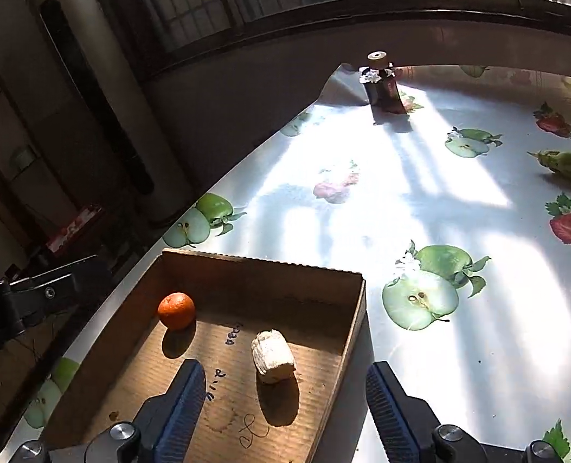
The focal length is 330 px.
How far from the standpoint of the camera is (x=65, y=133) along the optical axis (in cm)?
148.6

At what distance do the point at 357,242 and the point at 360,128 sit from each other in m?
0.259

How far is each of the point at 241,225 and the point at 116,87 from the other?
5.315ft

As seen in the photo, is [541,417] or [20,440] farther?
[20,440]

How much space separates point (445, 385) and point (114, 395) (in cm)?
26.4

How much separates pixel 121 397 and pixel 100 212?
1264mm

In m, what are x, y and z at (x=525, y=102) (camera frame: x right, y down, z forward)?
(0.392, -0.233, 0.417)

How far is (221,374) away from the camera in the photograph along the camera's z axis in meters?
0.228

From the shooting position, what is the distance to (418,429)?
63 millimetres

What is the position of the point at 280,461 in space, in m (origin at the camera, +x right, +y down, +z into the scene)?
(-0.003, 0.140, 0.168)

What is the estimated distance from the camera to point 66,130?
1487 mm

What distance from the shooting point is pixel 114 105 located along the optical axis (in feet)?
4.980

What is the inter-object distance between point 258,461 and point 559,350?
0.219 meters

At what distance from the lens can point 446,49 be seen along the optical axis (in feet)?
3.099

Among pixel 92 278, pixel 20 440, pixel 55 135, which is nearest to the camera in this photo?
pixel 92 278

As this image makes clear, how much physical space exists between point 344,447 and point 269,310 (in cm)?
12.6

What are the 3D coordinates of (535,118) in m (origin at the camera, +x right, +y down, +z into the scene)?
(0.387, -0.195, 0.393)

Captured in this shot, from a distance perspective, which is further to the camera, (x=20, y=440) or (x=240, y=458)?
(x=20, y=440)

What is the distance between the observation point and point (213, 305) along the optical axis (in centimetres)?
28.4

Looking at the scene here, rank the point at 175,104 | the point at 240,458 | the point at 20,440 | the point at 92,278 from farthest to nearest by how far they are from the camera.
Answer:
the point at 175,104 > the point at 20,440 > the point at 240,458 > the point at 92,278

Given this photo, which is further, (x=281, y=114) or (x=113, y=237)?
(x=113, y=237)

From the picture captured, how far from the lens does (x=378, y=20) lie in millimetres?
998

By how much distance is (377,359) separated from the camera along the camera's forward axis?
0.208 meters
